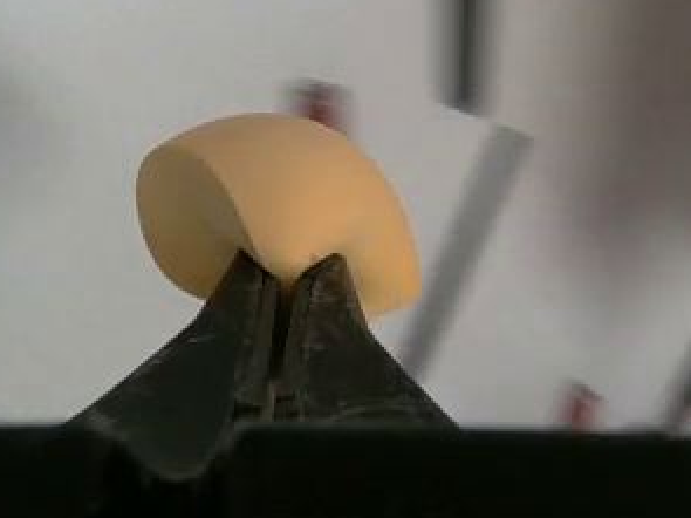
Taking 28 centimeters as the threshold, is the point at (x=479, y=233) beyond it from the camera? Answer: yes
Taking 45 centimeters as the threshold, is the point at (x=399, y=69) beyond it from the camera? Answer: no
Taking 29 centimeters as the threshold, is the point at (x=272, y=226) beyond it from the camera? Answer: no
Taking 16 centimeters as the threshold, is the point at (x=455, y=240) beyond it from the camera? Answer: yes
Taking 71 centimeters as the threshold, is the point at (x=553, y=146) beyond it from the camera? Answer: no
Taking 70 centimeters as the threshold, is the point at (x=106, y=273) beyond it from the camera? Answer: no
